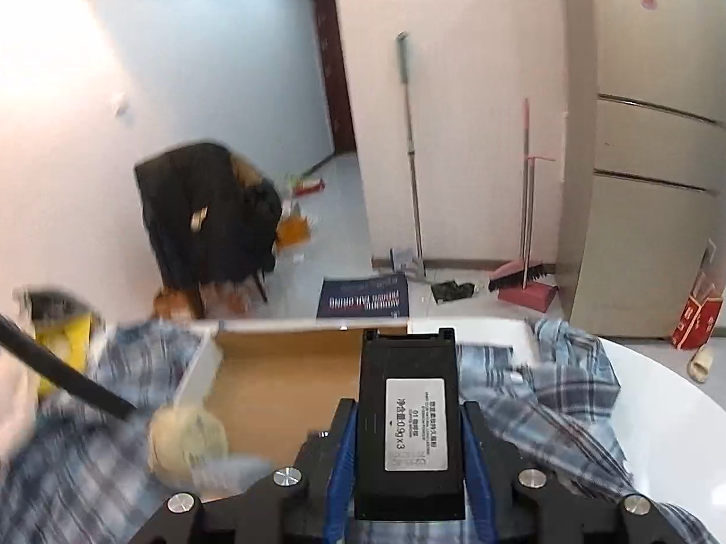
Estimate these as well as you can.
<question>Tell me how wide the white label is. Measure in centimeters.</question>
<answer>1.9 cm.</answer>
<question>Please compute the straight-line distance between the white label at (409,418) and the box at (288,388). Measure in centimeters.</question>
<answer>28.5 cm.</answer>
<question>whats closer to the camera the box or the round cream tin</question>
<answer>The round cream tin.</answer>
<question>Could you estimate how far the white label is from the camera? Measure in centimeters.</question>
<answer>11.1 cm.</answer>
